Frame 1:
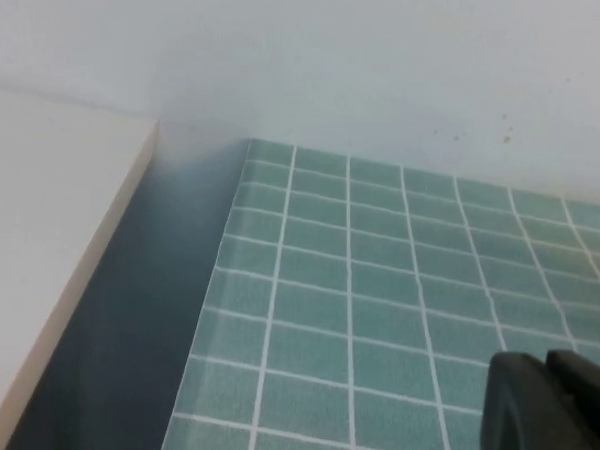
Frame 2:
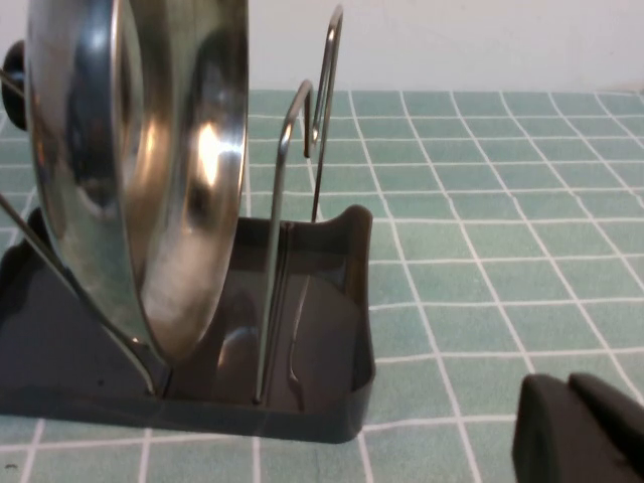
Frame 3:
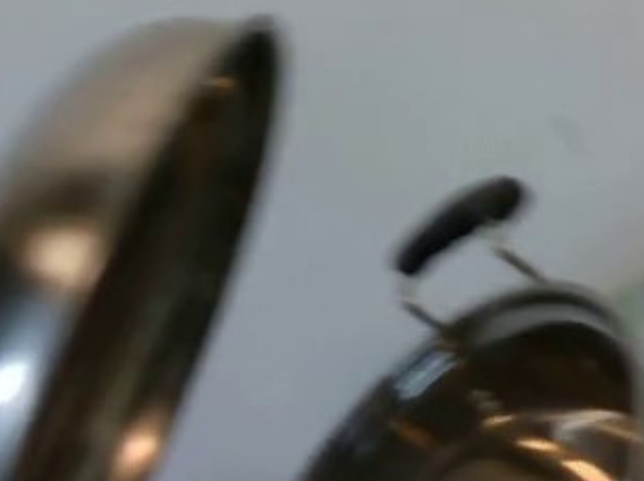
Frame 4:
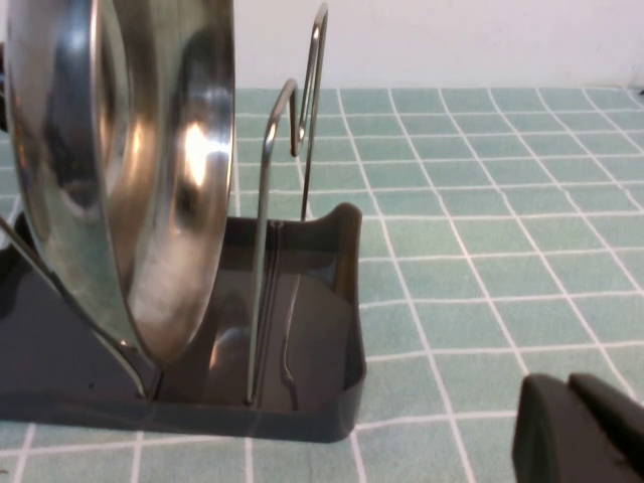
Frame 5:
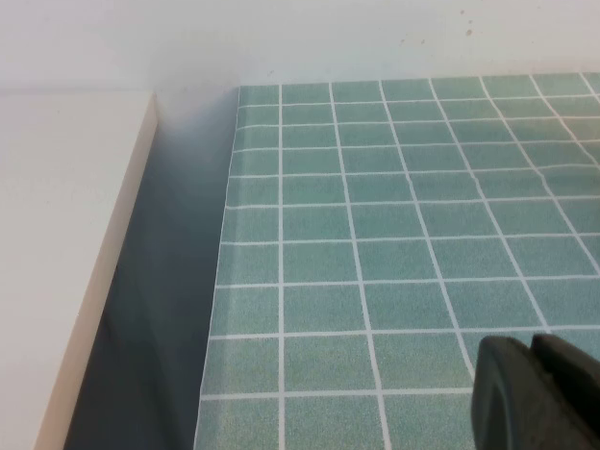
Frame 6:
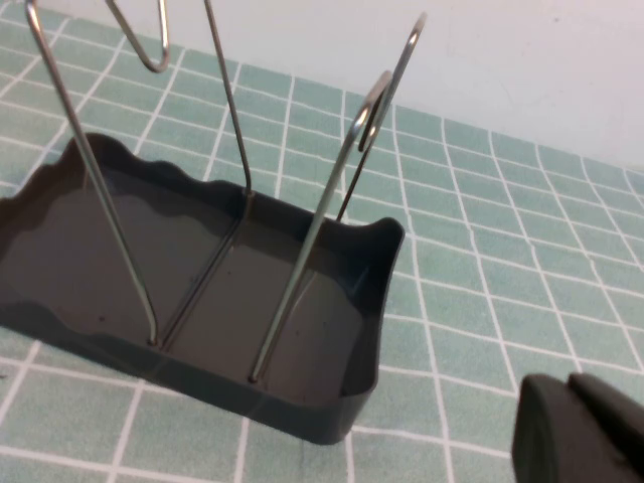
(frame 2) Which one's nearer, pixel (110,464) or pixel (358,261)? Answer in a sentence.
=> That's pixel (110,464).
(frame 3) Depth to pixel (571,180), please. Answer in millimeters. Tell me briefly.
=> Somewhere near 722 mm.
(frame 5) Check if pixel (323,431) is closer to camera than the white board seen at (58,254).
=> yes
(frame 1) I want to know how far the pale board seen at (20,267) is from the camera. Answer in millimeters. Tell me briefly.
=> Roughly 414 mm.
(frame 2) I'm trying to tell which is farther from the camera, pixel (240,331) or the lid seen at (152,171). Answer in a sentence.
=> The more distant is pixel (240,331).
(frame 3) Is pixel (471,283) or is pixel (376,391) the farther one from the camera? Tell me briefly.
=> Pixel (471,283).
